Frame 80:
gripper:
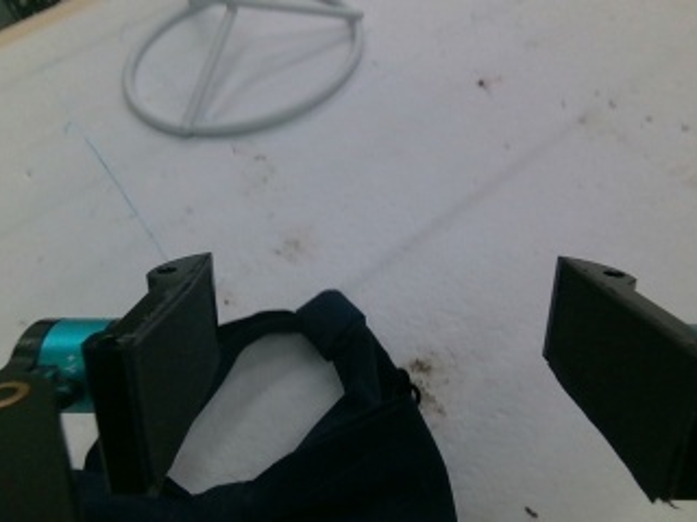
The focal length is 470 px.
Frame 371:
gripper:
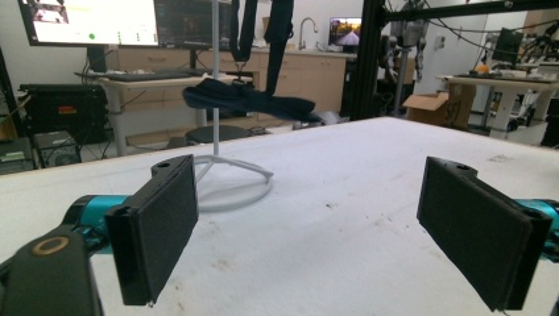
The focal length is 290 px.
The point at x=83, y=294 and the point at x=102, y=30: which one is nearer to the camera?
The point at x=83, y=294
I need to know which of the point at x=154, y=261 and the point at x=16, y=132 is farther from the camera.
The point at x=16, y=132
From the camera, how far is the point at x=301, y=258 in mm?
Roughly 213 mm
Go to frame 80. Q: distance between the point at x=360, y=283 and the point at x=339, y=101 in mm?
Roughly 107 mm
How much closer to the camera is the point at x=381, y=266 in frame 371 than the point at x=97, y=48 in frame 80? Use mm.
81 mm
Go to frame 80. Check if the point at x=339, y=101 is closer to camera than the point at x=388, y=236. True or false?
False
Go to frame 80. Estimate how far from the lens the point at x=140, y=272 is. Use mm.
Roughly 194 mm
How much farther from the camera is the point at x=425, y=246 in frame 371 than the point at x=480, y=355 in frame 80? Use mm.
70 mm
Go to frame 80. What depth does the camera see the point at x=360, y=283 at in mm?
Roughly 182 mm
